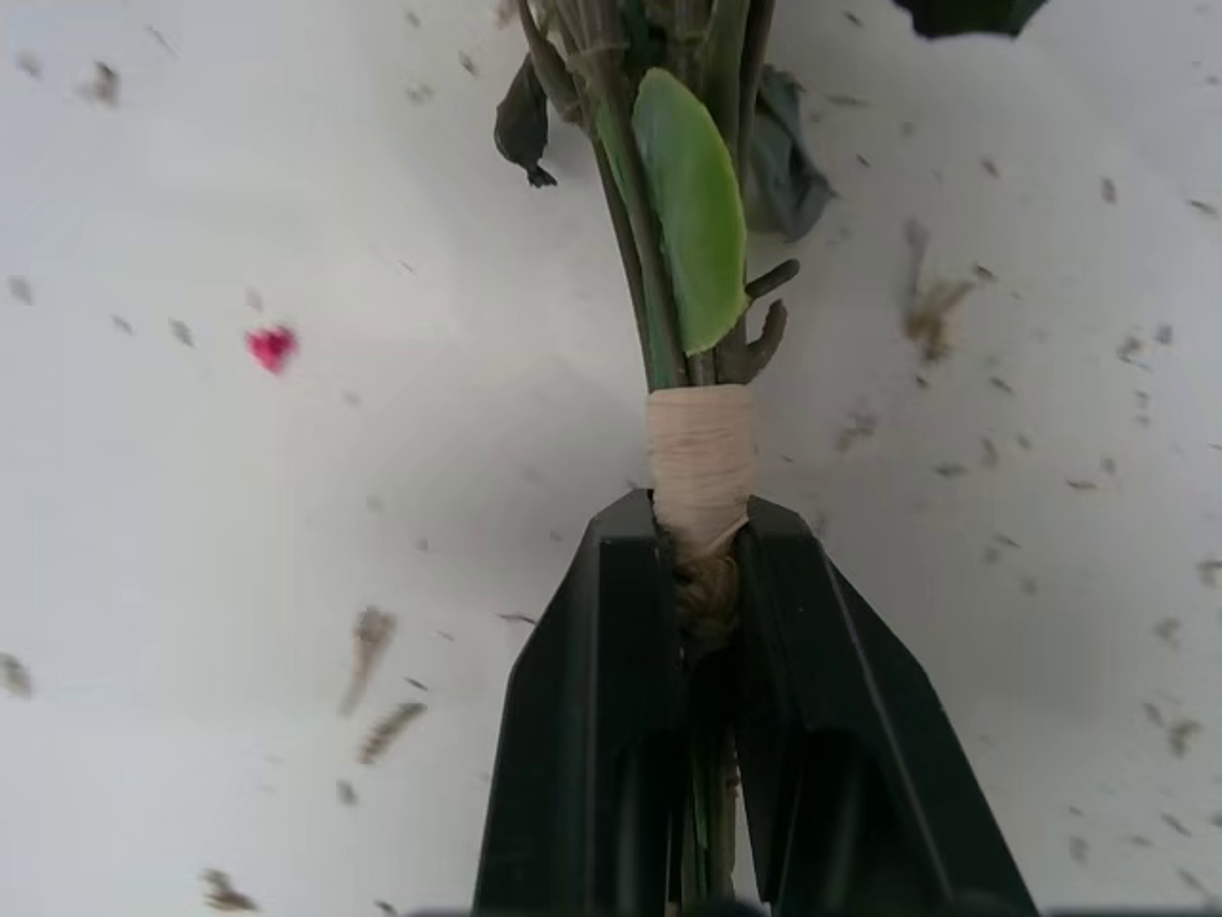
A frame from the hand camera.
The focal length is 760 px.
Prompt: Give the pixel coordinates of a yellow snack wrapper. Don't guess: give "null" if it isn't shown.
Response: null

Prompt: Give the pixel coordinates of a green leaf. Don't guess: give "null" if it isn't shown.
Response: (688, 201)

